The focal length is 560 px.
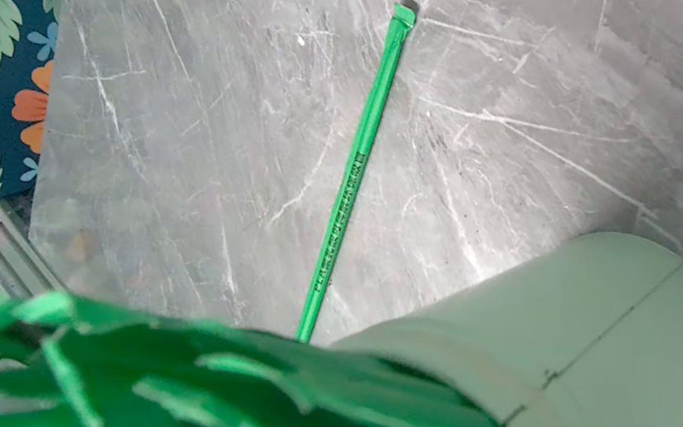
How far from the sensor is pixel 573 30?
23.3 centimetres

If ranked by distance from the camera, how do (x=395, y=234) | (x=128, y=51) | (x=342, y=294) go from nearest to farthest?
(x=395, y=234), (x=342, y=294), (x=128, y=51)

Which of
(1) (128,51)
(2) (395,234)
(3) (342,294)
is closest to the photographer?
(2) (395,234)

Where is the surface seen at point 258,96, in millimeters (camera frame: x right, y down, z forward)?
(-50, -73, 394)

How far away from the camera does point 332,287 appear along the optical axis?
14.33 inches

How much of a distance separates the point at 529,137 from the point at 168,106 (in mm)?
305

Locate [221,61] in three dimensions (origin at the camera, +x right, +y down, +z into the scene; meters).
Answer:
(-0.077, -0.100, 0.418)

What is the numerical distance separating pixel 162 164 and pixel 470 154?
28.4 cm

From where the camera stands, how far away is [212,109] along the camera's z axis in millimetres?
432

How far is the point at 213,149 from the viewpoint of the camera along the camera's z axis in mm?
435

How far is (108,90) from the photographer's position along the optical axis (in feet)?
1.741

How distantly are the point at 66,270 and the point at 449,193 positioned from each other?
44.5 centimetres

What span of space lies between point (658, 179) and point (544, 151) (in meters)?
0.055

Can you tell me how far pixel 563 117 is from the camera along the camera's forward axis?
9.50 inches

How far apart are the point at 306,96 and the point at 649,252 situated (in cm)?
22.8

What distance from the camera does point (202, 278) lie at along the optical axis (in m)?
0.462

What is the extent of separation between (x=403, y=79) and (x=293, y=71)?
8.8 cm

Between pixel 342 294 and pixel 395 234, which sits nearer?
pixel 395 234

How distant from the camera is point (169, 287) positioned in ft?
1.623

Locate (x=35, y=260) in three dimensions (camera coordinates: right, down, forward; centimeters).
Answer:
(-28.7, 4.0, 66.0)

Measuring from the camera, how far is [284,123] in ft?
1.243

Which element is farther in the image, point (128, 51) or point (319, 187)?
point (128, 51)
